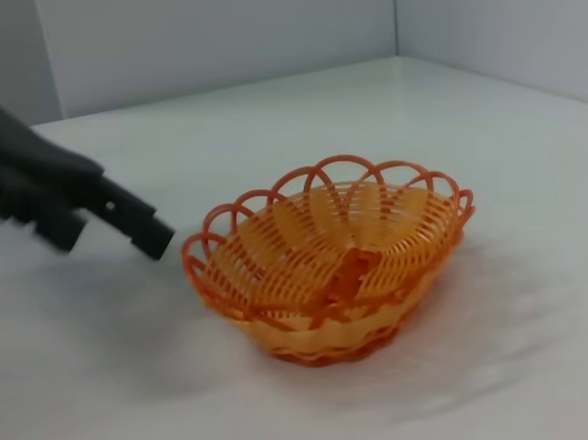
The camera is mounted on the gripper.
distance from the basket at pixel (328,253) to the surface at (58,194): 5.5 inches
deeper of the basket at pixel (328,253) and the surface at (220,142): the surface at (220,142)
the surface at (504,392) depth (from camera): 12.6 inches
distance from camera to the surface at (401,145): 24.6 inches
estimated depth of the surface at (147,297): 16.9 inches
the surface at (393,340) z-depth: 14.3 inches
